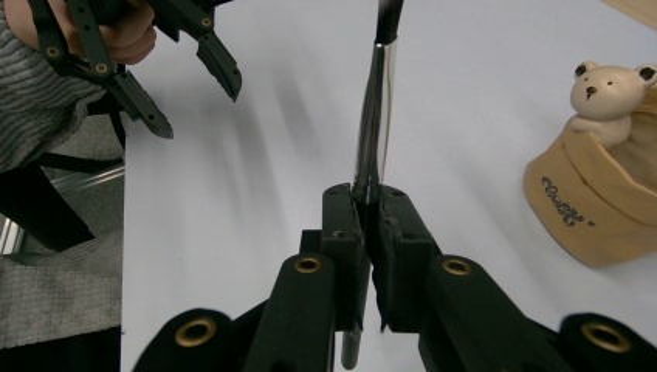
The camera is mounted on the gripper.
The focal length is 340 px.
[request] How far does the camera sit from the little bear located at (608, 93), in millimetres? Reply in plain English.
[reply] From where the picture was taken, the little bear located at (608, 93) is about 149 millimetres away.
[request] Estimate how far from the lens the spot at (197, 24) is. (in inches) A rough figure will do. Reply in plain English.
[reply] The camera is separated from the spot at (197, 24) by 9 inches.
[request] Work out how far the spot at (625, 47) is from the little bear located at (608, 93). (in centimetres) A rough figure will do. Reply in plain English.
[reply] The Euclidean distance from the spot at (625, 47) to the little bear located at (608, 93) measures 21 centimetres.
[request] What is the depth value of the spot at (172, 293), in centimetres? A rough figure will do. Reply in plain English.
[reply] Along the camera's viewing axis, the spot at (172, 293) is 24 centimetres out.
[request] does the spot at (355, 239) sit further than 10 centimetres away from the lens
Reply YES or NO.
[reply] NO
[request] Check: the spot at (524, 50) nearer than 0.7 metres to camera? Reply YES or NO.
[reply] YES
